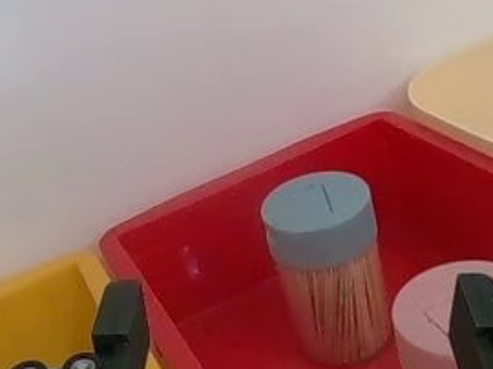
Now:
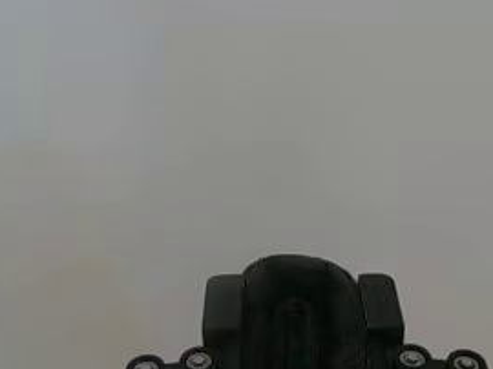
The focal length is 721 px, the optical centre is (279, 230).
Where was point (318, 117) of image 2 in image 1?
out of view
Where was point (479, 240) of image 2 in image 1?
out of view
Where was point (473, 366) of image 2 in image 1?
on the gripper
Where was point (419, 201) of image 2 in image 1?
out of view
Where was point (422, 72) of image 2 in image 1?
out of view
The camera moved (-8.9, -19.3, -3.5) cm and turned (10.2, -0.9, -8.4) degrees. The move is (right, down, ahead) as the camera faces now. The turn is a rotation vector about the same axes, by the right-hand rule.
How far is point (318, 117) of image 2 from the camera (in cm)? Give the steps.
In image 1: out of view, so can't triangulate
Estimated depth ≈ 34.1 cm
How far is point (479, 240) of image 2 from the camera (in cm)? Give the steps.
In image 1: out of view, so can't triangulate
Estimated depth ≈ 40.5 cm
